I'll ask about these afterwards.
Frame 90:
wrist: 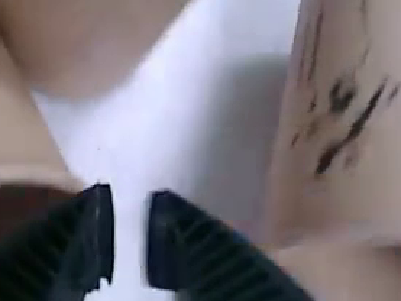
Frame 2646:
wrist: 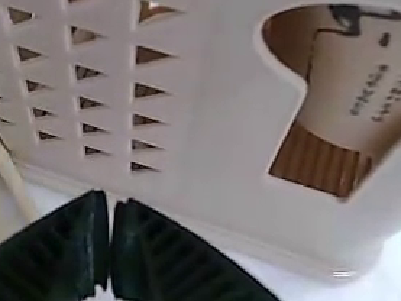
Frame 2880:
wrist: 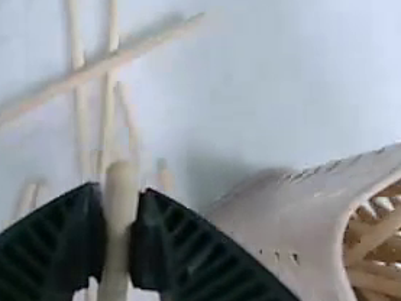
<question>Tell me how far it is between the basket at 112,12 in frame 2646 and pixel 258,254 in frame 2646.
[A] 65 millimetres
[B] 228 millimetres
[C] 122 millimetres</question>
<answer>C</answer>
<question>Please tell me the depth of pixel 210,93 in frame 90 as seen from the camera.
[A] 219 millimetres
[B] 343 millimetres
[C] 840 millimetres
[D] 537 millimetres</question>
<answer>A</answer>
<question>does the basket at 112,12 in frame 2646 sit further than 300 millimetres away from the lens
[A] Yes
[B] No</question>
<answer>B</answer>
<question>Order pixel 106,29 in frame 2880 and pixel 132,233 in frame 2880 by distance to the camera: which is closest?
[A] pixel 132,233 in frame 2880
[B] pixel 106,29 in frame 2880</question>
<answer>A</answer>
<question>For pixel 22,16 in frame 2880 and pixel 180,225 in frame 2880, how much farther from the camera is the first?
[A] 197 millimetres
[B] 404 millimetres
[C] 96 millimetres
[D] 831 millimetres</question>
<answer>A</answer>
